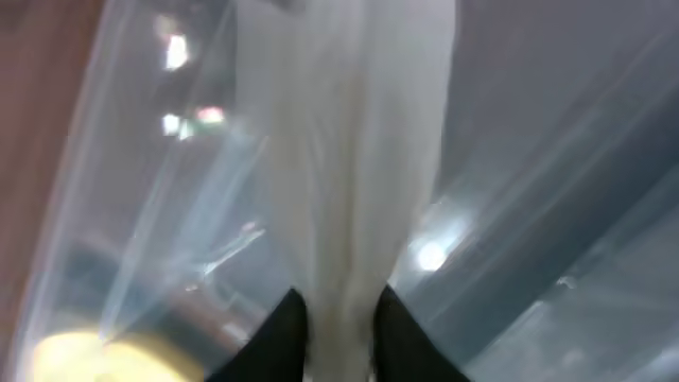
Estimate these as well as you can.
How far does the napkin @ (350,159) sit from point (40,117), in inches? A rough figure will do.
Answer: The real-world distance between point (40,117) and the napkin @ (350,159) is approximately 8 inches.
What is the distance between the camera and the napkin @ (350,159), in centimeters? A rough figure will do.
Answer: The napkin @ (350,159) lies at roughly 17 centimeters from the camera.
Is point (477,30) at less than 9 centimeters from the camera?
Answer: No
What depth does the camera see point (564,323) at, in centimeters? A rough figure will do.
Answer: In this image, the depth of point (564,323) is roughly 17 centimeters.
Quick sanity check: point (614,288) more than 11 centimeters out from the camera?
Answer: Yes
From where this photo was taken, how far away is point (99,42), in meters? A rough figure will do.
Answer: Measured from the camera, point (99,42) is 0.20 meters away.
